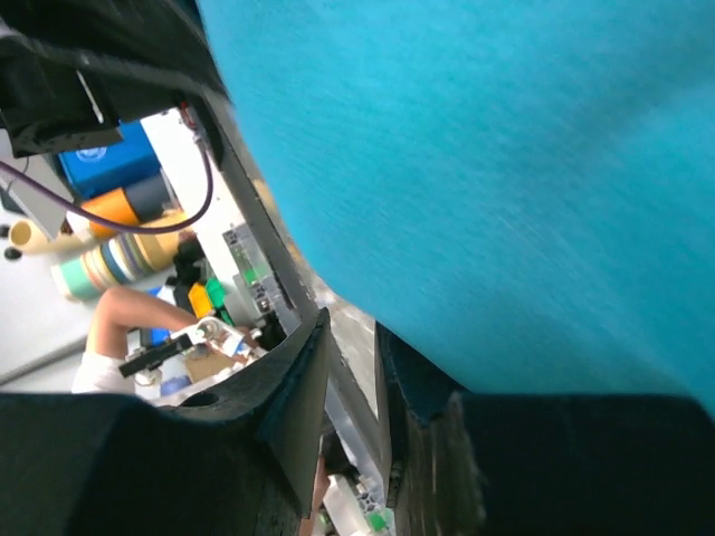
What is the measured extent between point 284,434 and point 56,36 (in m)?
0.14

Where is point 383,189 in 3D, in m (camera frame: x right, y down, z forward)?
(0.003, -0.014, 0.079)

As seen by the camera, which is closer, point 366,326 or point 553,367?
point 553,367

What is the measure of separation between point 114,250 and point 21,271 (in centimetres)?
54.9

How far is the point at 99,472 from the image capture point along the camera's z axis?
35 millimetres

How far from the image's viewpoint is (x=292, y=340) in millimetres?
114

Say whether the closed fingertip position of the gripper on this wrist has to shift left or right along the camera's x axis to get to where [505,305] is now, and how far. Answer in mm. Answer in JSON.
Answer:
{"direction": "right", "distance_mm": 29}

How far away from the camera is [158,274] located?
100.77 inches

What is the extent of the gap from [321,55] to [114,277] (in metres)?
2.77

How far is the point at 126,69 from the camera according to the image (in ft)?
0.46

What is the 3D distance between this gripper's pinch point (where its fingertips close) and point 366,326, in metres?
0.04

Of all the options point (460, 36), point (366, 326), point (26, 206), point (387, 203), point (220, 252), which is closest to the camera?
point (460, 36)

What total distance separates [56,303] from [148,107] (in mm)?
2645

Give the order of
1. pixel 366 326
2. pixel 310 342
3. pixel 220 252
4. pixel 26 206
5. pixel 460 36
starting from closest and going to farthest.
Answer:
pixel 460 36, pixel 310 342, pixel 366 326, pixel 26 206, pixel 220 252

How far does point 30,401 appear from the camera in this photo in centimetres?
3.4

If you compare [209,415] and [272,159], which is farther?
[272,159]

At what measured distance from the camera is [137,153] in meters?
2.60

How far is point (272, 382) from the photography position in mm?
86

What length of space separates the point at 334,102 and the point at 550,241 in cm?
4.3

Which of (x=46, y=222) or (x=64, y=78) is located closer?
(x=64, y=78)

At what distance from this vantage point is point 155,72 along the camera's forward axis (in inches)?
5.48

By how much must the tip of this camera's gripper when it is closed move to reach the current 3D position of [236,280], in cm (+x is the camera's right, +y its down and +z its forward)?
(-31.0, 1.8, 91.4)

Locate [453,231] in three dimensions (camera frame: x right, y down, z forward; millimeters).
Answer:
(15, -6, 75)

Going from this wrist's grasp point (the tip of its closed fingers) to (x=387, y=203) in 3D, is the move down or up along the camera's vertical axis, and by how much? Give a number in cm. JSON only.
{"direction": "up", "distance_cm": 3.0}

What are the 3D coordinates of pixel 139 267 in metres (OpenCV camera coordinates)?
(-1.285, 0.010, 2.468)

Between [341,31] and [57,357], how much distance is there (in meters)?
3.03

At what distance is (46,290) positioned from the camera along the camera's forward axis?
2.47 metres
